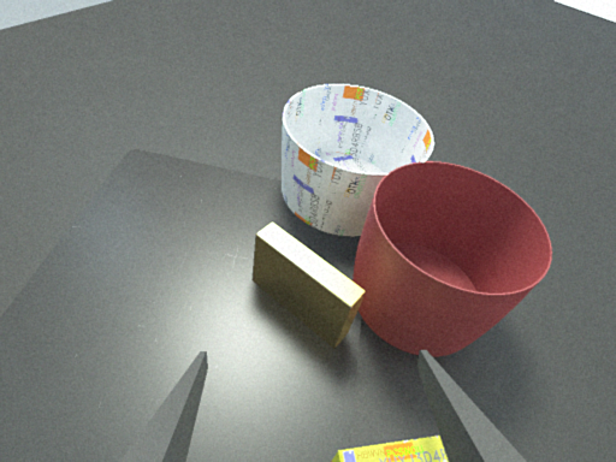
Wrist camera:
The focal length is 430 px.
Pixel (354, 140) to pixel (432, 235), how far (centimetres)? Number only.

15.6

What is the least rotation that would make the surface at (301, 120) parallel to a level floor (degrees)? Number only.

85

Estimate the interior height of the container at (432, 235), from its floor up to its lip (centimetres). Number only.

9.9

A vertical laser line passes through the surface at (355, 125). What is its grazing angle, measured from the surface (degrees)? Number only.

5

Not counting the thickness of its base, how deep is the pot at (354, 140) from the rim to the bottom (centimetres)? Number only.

8.5

